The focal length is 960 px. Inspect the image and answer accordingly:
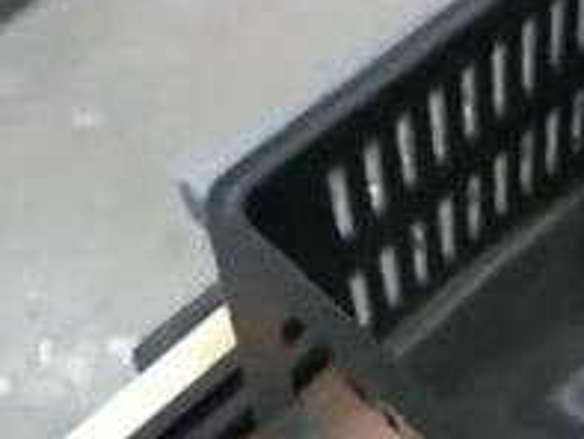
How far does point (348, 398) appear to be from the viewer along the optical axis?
1.010ft

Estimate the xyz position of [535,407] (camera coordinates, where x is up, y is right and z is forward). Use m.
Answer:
(-0.058, 0.075, 0.289)

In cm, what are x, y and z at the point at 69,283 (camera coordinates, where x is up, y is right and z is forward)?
(-8.8, -29.8, 131.2)

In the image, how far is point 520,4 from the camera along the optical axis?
236 mm

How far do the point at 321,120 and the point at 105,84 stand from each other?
1.34m

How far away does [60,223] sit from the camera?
1.37 metres

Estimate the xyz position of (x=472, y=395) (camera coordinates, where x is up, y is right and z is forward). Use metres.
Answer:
(-0.055, 0.056, 0.293)

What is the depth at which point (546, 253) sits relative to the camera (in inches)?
12.42

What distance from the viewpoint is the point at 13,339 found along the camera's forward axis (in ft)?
4.17

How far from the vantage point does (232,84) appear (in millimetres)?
1481

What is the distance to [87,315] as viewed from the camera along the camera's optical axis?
1.28 meters

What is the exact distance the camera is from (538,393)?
29.1 cm

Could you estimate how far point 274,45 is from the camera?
1.51 meters
